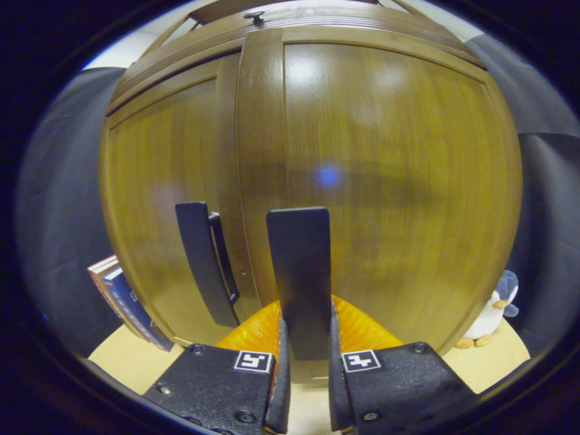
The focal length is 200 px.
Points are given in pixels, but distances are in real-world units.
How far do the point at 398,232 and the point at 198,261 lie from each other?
0.546 ft

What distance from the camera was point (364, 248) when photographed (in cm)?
16.1

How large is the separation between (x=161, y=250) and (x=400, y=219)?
10.17 inches

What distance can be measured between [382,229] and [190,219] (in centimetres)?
15.2

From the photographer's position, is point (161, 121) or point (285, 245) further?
point (161, 121)

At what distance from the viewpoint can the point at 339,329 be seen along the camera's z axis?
0.317ft

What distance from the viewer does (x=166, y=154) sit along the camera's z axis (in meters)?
0.17

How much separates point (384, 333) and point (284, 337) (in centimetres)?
5.7

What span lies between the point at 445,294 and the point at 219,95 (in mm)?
335

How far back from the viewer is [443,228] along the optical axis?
140mm

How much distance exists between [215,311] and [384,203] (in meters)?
0.18

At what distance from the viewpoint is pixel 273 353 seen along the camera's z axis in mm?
77

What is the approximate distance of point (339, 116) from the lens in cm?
13.9

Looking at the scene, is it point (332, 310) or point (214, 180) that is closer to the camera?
point (332, 310)

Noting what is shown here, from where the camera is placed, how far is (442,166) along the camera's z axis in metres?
0.13

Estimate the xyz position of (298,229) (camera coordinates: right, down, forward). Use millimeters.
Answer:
(5, 7, 103)

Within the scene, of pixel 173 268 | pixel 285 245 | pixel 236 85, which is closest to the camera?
pixel 285 245

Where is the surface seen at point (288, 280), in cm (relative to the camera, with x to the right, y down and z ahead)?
(-0.1, 4.1, 10.9)

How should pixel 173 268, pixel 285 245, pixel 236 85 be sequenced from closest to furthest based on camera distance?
pixel 285 245 < pixel 236 85 < pixel 173 268

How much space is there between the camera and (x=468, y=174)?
12.4cm

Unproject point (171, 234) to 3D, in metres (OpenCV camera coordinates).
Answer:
(-0.131, 0.019, 0.189)

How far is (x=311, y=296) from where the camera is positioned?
11.0 cm

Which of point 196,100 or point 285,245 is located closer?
point 285,245
